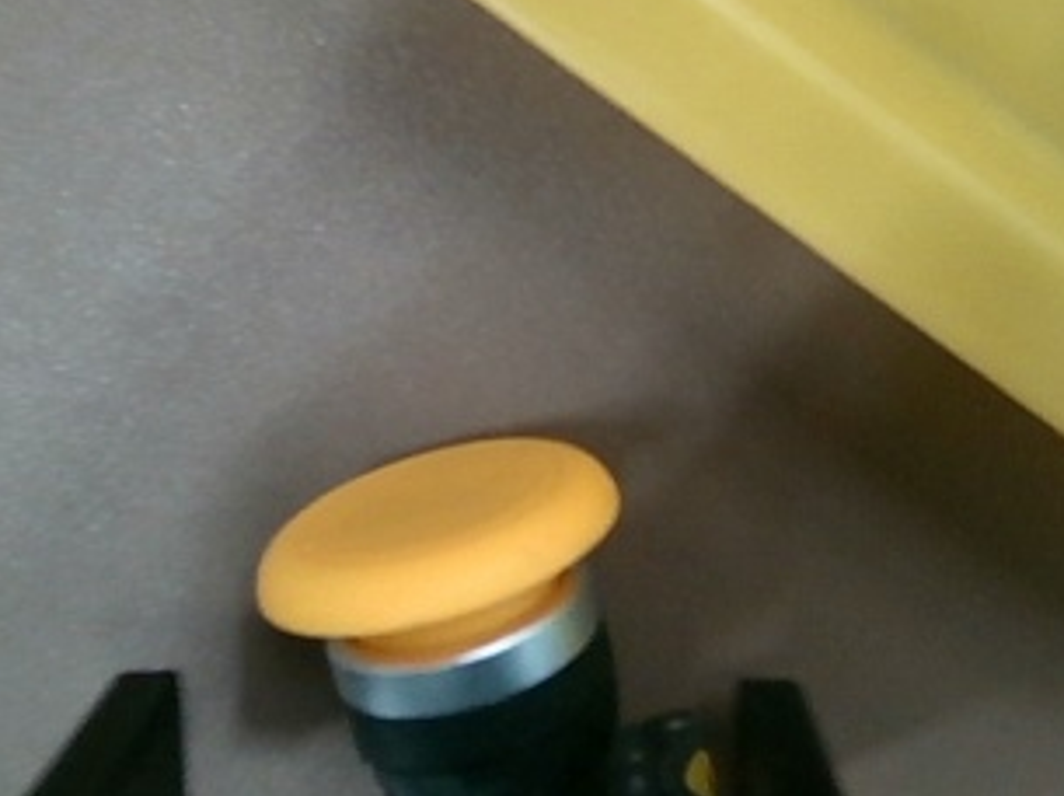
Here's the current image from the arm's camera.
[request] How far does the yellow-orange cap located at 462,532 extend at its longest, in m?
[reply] 0.039 m
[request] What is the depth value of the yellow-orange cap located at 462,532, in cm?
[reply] 14.0 cm
